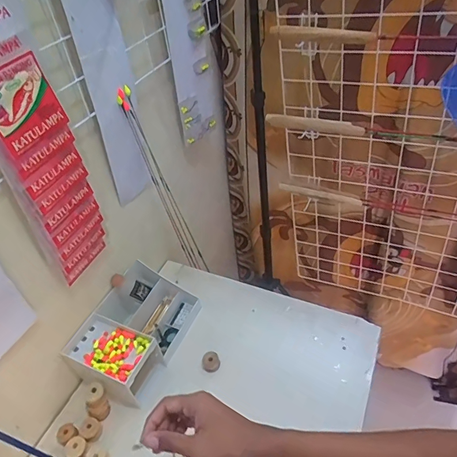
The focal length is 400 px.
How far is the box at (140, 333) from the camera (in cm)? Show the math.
Edges: (158, 272), (84, 380)
Actual size ≈ 25.3 cm
Apparent size = √((158 - 84)² + (380 - 272)²) = 131 px
Distance = focal length · actual size / apparent size = 400 · 25.3 / 131 = 77.3 cm
